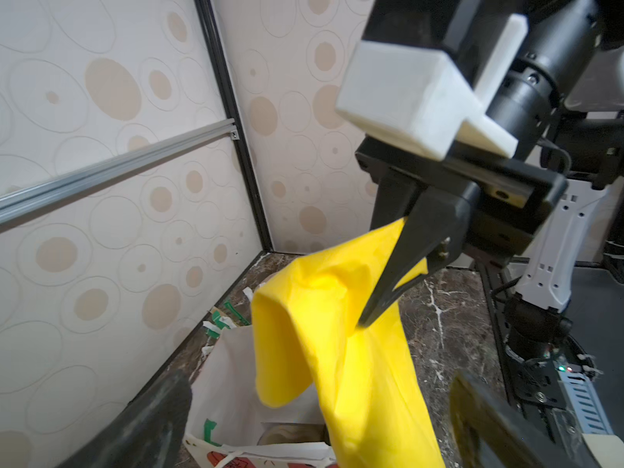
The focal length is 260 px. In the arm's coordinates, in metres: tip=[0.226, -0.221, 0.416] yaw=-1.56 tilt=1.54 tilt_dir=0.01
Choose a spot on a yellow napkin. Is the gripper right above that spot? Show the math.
Yellow napkin: pixel (313, 345)
Spot straight below the gripper: (331, 424)
Error right in the image ≈ -0.003 m
Error up in the image ≈ 0.017 m
Image right, in the arm's axes = (cos(yaw), sin(yaw)) = (cos(-1.56), sin(-1.56)) = (0.011, -1.000)
Image up, in the arm's axes = (-sin(yaw), cos(yaw)) = (1.000, 0.011)
Move = error right · image right + error up · image up = -0.003 · (0.011, -1.000) + 0.017 · (1.000, 0.011) = (0.017, 0.003) m
New position = tip + move = (0.226, -0.221) + (0.017, 0.003) = (0.243, -0.218) m
Distance to move = √(0.017² + 0.003²) = 0.017 m
Lined up (within 0.02 m)? 0.017 < 0.02, so yes
